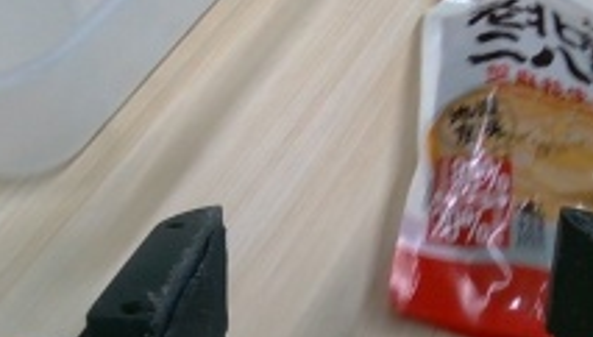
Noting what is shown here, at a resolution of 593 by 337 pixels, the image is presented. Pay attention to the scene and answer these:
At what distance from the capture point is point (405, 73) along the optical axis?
0.717 ft

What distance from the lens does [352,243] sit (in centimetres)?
17.8

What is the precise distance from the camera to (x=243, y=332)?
16.0 cm

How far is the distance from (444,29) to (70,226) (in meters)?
0.142

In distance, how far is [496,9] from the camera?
21.7 cm

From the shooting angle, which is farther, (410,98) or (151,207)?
(410,98)

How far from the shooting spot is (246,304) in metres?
0.164

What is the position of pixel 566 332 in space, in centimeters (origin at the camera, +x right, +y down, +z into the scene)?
(4.4, 2.7, 9.4)

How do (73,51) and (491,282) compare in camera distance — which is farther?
(491,282)

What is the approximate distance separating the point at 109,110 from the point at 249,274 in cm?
6.4

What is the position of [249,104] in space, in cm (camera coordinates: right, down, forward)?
(-1.5, -2.1, 20.2)

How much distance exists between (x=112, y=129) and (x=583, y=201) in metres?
0.144

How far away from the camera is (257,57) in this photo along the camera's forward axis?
0.214m

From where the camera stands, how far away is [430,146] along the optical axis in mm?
189

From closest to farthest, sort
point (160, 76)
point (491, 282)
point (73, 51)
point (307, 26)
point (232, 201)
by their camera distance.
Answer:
1. point (73, 51)
2. point (491, 282)
3. point (232, 201)
4. point (160, 76)
5. point (307, 26)

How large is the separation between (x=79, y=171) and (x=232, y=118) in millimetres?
49

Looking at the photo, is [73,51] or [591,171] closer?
[73,51]

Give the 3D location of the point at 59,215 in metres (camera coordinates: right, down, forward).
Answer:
(-0.065, 0.013, 0.172)

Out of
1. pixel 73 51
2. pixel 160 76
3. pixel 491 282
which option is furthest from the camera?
pixel 160 76

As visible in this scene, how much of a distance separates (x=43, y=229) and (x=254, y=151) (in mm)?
65

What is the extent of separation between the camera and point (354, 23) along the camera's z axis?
0.229 metres

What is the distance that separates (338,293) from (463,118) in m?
0.069

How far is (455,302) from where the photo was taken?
6.30 inches
